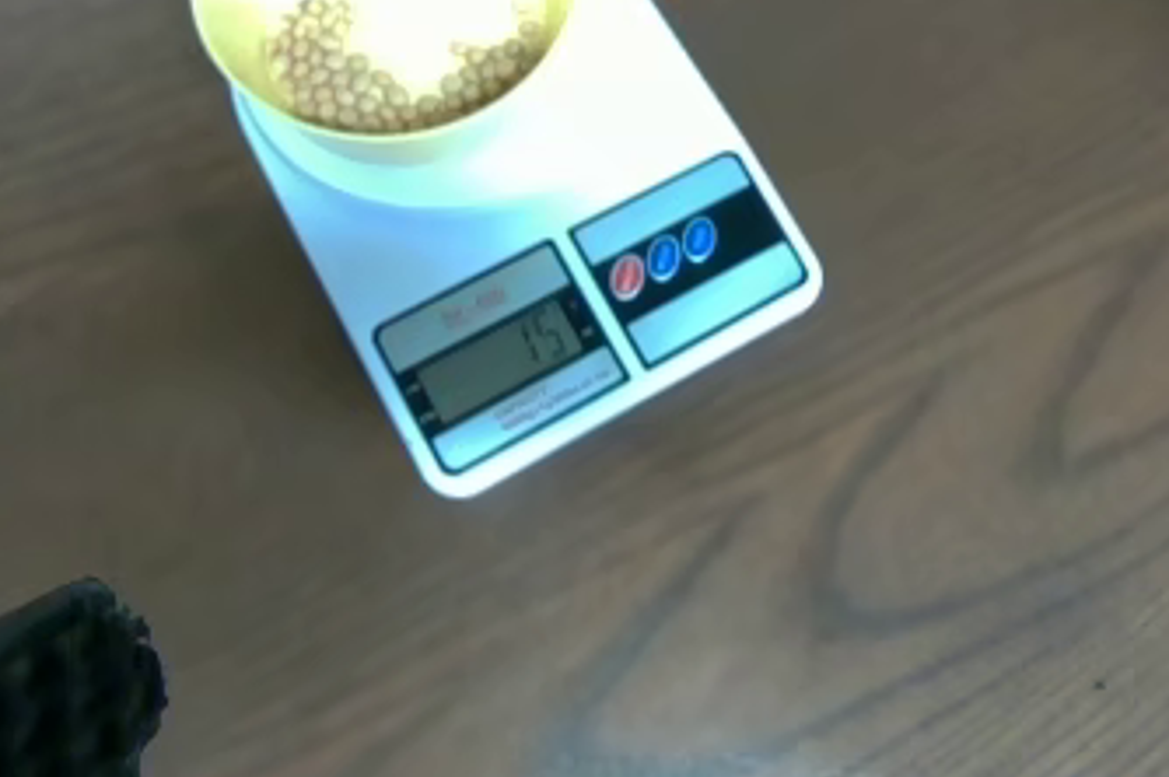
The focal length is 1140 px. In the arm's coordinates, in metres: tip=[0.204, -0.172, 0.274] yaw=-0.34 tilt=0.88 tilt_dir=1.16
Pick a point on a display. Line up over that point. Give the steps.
Display: at (526, 348)
Spot straight below the gripper: (601, 737)
Gap right in the image ≈ -0.030 m
Gap up in the image ≈ 0.118 m
Image right, in the arm's axes = (cos(yaw), sin(yaw)) = (cos(-0.34), sin(-0.34)) = (0.943, -0.333)
Image up, in the arm's axes = (-sin(yaw), cos(yaw)) = (0.333, 0.943)
Move = gap right * image right + gap up * image up = -0.030 * (0.943, -0.333) + 0.118 * (0.333, 0.943) = (0.011, 0.121) m
Goal = tip + move = (0.204, -0.172) + (0.011, 0.121) = (0.215, -0.051) m
Length of the move = sqrt(0.011^2 + 0.121^2) = 0.121 m
Lined up already (within 0.02 m)? 0.121 >= 0.02, so no
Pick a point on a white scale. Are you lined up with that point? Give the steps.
White scale: at (551, 274)
Spot straight below the gripper: (601, 737)
Gap right in the image ≈ -0.024 m
Gap up in the image ≈ 0.143 m
Image right, in the arm's axes = (cos(yaw), sin(yaw)) = (cos(-0.34), sin(-0.34)) = (0.943, -0.333)
Image up, in the arm's axes = (-sin(yaw), cos(yaw)) = (0.333, 0.943)
Move = gap right * image right + gap up * image up = -0.024 * (0.943, -0.333) + 0.143 * (0.333, 0.943) = (0.025, 0.143) m
Goal = tip + move = (0.204, -0.172) + (0.025, 0.143) = (0.229, -0.029) m
Length of the move = sqrt(0.025^2 + 0.143^2) = 0.145 m
Lined up (within 0.02 m)? 0.145 >= 0.02, so no
